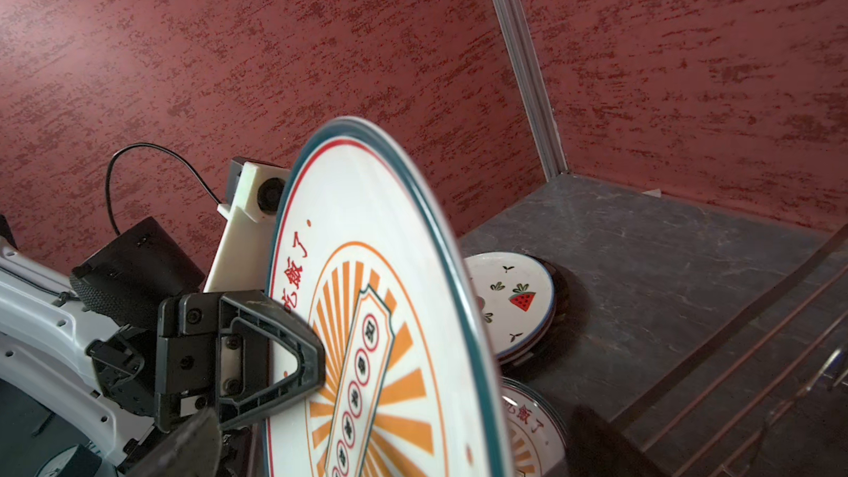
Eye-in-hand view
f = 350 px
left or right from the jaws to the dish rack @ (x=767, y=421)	Right.
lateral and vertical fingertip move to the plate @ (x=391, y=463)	Right 0.2 cm and down 1.3 cm.
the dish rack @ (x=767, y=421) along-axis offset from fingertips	12.2 cm.
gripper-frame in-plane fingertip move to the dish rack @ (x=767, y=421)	Right 30.6 cm and down 17.0 cm.
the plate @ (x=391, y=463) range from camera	10.0 cm.
